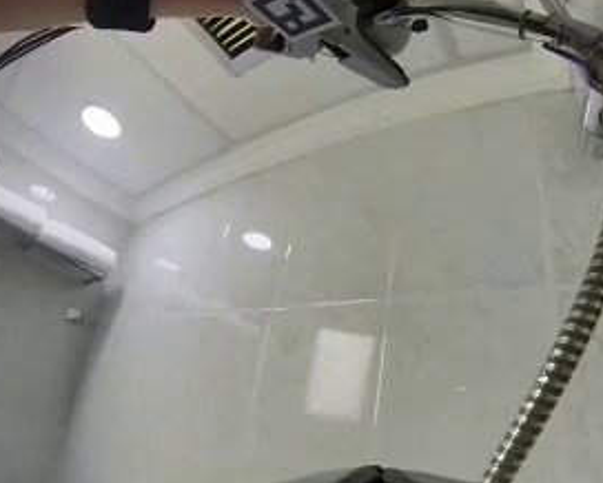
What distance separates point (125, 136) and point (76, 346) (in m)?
0.725

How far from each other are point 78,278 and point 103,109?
1.864 feet

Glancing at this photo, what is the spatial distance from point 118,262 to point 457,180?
1232 millimetres

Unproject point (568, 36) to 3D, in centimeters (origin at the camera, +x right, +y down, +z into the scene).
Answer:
(18.4, -16.3, 18.4)

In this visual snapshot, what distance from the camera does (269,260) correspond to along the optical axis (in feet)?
2.283

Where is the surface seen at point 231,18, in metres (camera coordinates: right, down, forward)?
(-0.151, -0.440, 0.634)

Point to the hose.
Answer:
(586, 302)

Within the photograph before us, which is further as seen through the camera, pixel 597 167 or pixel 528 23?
pixel 597 167

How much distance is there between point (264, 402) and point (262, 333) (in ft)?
0.416

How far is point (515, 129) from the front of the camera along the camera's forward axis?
1.634 ft

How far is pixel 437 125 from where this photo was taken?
61.2 cm

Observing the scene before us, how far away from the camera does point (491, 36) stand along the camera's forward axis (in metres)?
0.516

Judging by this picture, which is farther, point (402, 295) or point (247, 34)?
point (247, 34)

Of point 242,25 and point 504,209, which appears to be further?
point 242,25

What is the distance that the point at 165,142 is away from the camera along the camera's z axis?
39.55 inches

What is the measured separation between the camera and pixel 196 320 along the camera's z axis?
75.6cm

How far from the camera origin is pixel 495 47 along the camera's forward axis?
52.8cm

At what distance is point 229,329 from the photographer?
2.181 ft
